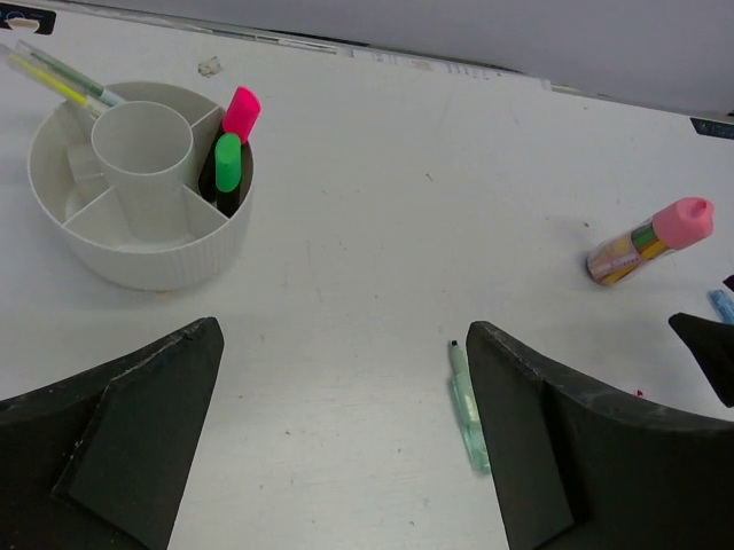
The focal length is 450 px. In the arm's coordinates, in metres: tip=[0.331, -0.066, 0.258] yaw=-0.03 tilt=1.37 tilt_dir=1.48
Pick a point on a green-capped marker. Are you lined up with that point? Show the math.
Green-capped marker: at (227, 151)
Where the gripper would land if it went straight down: (265, 434)
Error right in the picture ≈ -0.055 m
Error up in the picture ≈ 0.154 m
Picture right, in the arm's axes = (cos(yaw), sin(yaw)) = (cos(-0.03), sin(-0.03)) = (1.000, -0.030)
Picture up, in the arm's axes = (-sin(yaw), cos(yaw)) = (0.030, 1.000)
Move = error right × picture right + error up × picture up = -0.055 × (1.000, -0.030) + 0.154 × (0.030, 1.000) = (-0.050, 0.156) m
New position = tip + move = (0.331, -0.066) + (-0.050, 0.156) = (0.281, 0.090) m
Distance to move = √((-0.050)² + 0.156²) = 0.164 m
Lined up (within 0.02 m)? 0.164 ≥ 0.02, so no
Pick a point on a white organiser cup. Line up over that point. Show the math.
White organiser cup: at (141, 138)
Where the gripper would land if it went straight down: (265, 434)
Error right in the picture ≈ -0.117 m
Error up in the picture ≈ 0.182 m
Picture right, in the arm's axes = (cos(yaw), sin(yaw)) = (cos(-0.03), sin(-0.03)) = (1.000, -0.030)
Picture up, in the arm's axes = (-sin(yaw), cos(yaw)) = (0.030, 1.000)
Move = error right × picture right + error up × picture up = -0.117 × (1.000, -0.030) + 0.182 × (0.030, 1.000) = (-0.112, 0.186) m
New position = tip + move = (0.331, -0.066) + (-0.112, 0.186) = (0.219, 0.120) m
Distance to move = √((-0.112)² + 0.186²) = 0.217 m
Lined up to begin with (within 0.02 m)? 0.217 ≥ 0.02, so no
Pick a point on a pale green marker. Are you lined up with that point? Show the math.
Pale green marker: at (465, 400)
Where the gripper would land if it went straight down: (265, 434)
Error right in the picture ≈ 0.169 m
Error up in the picture ≈ 0.035 m
Picture right, in the arm's axes = (cos(yaw), sin(yaw)) = (cos(-0.03), sin(-0.03)) = (1.000, -0.030)
Picture up, in the arm's axes = (-sin(yaw), cos(yaw)) = (0.030, 1.000)
Move = error right × picture right + error up × picture up = 0.169 × (1.000, -0.030) + 0.035 × (0.030, 1.000) = (0.170, 0.030) m
New position = tip + move = (0.331, -0.066) + (0.170, 0.030) = (0.501, -0.036) m
Distance to move = √(0.170² + 0.030²) = 0.173 m
Lined up (within 0.02 m)? 0.173 ≥ 0.02, so no
